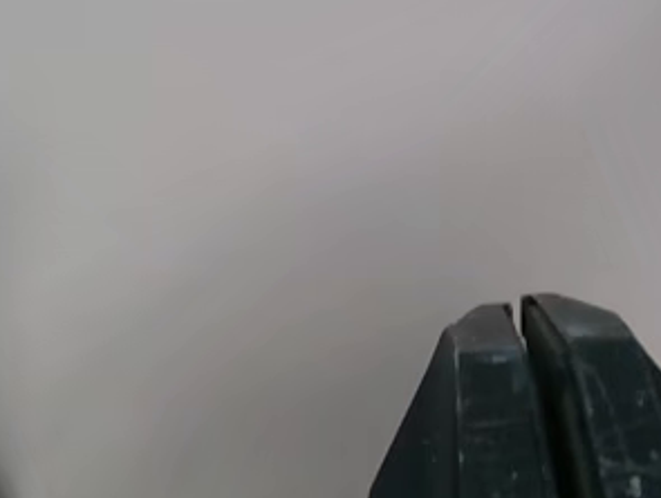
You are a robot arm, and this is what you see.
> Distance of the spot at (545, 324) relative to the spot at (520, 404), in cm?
1.3 cm.
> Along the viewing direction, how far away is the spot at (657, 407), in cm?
6.9 cm.
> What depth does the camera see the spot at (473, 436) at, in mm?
69 mm.
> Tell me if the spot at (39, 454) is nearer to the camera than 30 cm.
Yes.
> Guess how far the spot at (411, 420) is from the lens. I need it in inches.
3.0 in.
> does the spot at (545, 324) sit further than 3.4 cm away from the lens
Yes.
